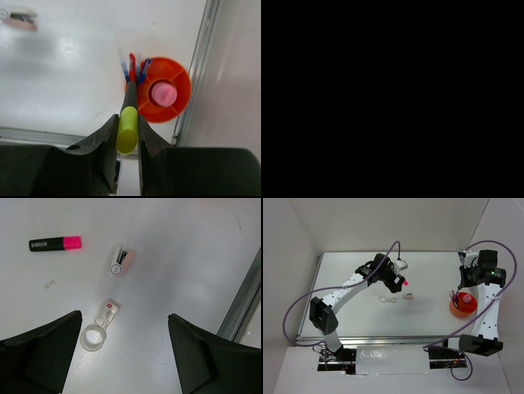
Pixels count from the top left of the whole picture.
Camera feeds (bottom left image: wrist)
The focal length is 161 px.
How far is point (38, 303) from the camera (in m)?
0.342
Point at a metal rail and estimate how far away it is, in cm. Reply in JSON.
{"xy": [240, 308], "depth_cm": 37.4}
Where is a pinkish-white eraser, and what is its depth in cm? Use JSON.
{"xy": [107, 314], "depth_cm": 33.8}
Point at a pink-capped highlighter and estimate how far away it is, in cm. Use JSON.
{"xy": [55, 243], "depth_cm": 32.8}
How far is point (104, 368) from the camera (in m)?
0.353
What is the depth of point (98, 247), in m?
0.349
